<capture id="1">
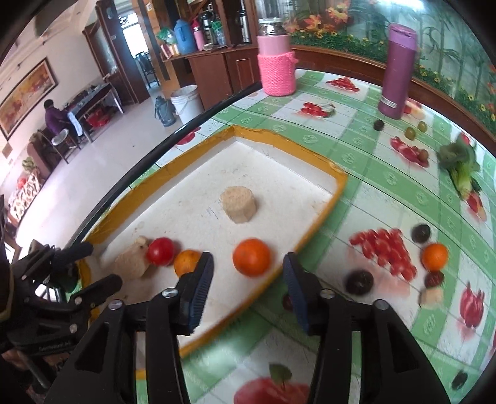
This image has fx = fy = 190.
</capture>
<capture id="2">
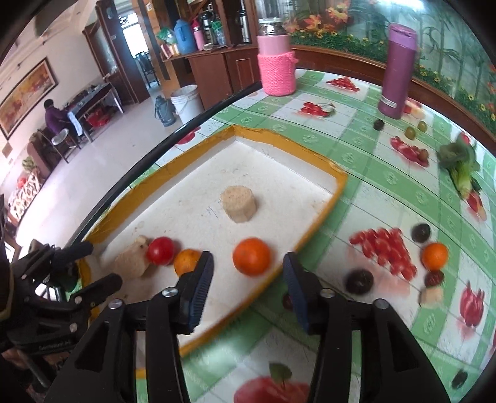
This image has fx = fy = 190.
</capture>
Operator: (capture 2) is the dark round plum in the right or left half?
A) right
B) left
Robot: A
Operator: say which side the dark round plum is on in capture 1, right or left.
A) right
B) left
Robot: A
